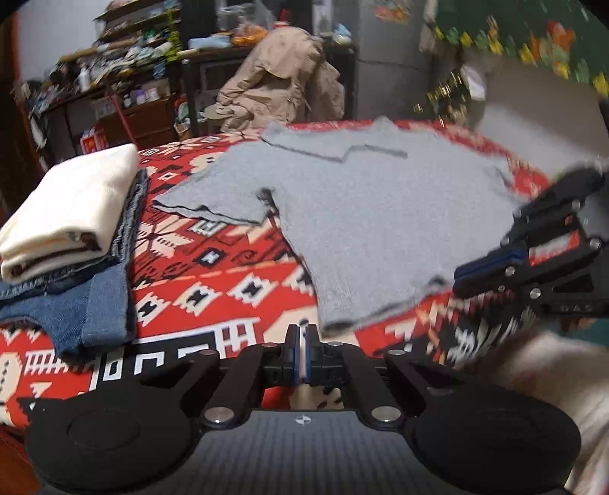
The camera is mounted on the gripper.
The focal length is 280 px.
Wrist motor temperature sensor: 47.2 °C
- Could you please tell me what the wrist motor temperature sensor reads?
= The wrist motor temperature sensor reads 47.2 °C.
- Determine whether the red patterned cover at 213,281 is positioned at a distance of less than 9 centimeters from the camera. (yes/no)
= no
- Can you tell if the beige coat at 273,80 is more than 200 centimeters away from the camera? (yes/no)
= no
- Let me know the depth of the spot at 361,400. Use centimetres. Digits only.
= 6.7
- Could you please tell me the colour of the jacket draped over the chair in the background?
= The jacket draped in the background is beige.
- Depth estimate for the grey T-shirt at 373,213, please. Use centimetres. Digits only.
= 29.7
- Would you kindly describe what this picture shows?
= A grey garment lies spread out on a red patterned cloth beside a stack of folded clothes, with black robotic grippers in the foreground and a cluttered room behind.
